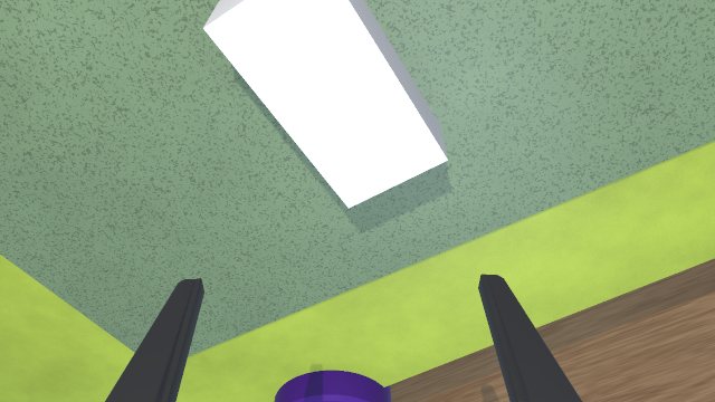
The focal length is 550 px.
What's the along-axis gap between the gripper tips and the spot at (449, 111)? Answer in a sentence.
The gripper's remaining advance to be level with the spot at (449, 111) is 4.9 inches.
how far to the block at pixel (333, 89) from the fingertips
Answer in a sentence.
The block at pixel (333, 89) is located 3.8 inches from the end effector's fingertips.
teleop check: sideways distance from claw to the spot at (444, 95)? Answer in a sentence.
To line the gripper up with the spot at (444, 95), it needs to move 1.9 inches to the right.
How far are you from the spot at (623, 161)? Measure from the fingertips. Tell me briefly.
The spot at (623, 161) lies roughly 7.7 inches from the fingertips.
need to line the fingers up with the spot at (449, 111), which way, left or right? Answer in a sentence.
The lateral correction needed for the spot at (449, 111) is to the right.
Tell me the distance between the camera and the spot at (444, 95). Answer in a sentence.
Judging by eye, the spot at (444, 95) is 10.2 inches from the camera.
